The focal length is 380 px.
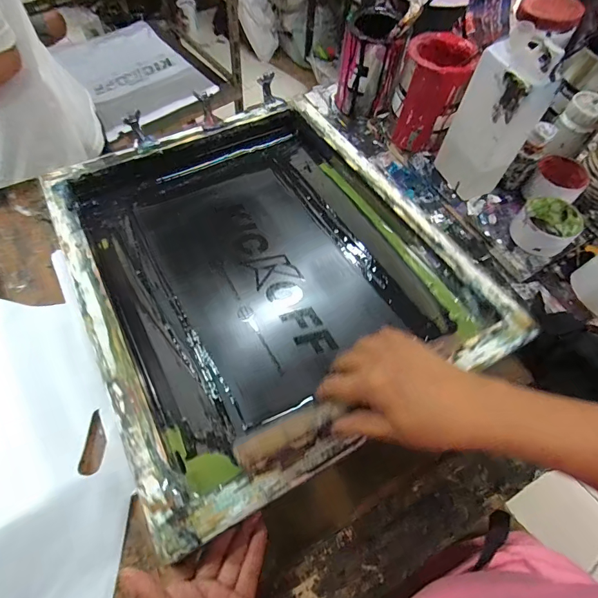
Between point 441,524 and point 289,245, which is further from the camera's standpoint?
point 289,245

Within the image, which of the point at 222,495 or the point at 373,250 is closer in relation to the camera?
the point at 222,495

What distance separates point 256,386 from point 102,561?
228 mm

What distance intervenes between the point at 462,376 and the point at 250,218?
0.394 metres

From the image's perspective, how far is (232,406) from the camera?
432 mm

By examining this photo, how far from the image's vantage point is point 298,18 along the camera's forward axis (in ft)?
6.920

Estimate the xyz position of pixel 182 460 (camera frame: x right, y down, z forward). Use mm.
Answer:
(-122, 169, 398)

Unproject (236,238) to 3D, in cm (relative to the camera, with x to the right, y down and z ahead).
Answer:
(-9.3, -9.0, 56.4)

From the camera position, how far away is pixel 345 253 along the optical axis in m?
0.553

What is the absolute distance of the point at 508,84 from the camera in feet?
1.572

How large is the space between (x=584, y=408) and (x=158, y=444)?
36.9 cm

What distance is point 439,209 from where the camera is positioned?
634 millimetres

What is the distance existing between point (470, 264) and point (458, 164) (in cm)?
20.3

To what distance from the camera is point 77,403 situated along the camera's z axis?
1.478ft

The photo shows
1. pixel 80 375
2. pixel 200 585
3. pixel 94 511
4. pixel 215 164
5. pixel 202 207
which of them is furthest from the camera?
pixel 215 164

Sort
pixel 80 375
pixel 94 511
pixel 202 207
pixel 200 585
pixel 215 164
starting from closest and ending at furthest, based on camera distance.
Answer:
1. pixel 200 585
2. pixel 94 511
3. pixel 80 375
4. pixel 202 207
5. pixel 215 164

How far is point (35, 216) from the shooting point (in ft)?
2.009

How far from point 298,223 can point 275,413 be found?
0.293 meters

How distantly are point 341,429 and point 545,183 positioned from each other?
1.712ft

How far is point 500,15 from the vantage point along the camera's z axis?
0.614 m

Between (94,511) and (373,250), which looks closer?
(94,511)

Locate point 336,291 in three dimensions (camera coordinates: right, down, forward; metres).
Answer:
(0.051, -0.010, 0.515)

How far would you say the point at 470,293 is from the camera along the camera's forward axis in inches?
19.07
